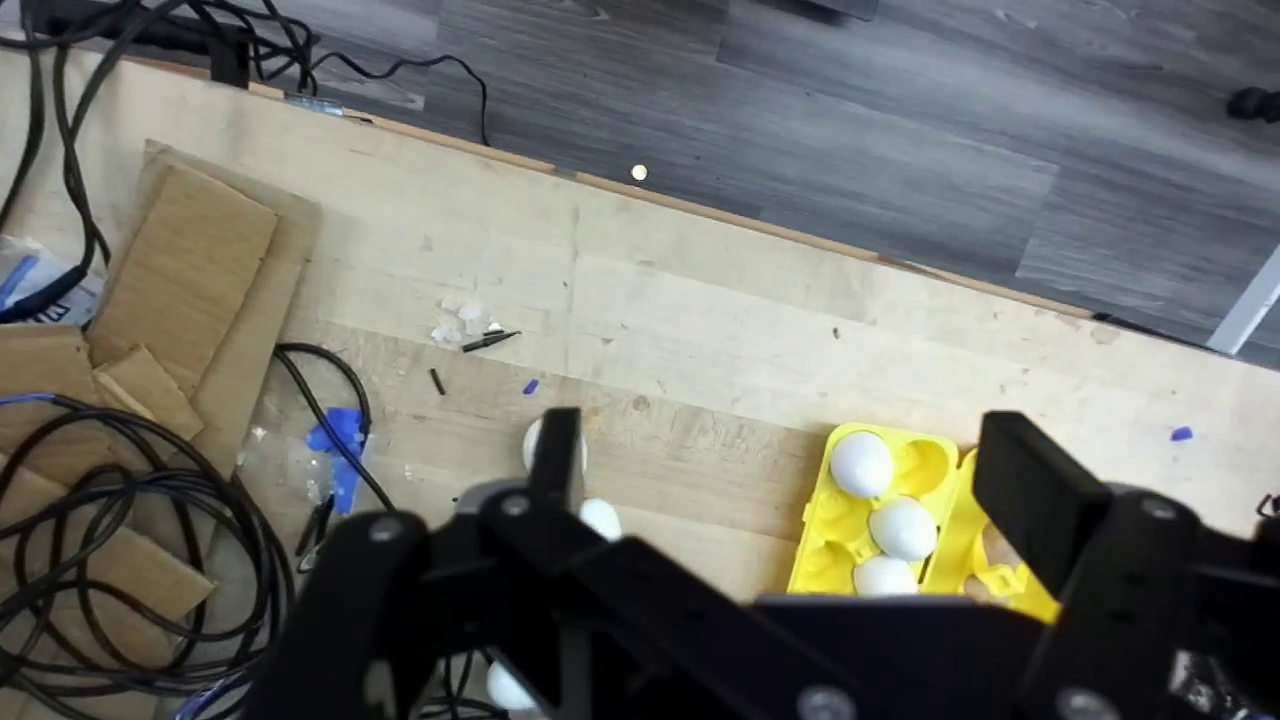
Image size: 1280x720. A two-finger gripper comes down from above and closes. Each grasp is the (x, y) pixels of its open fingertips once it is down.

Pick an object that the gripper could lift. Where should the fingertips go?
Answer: [[297, 462], [408, 464]]

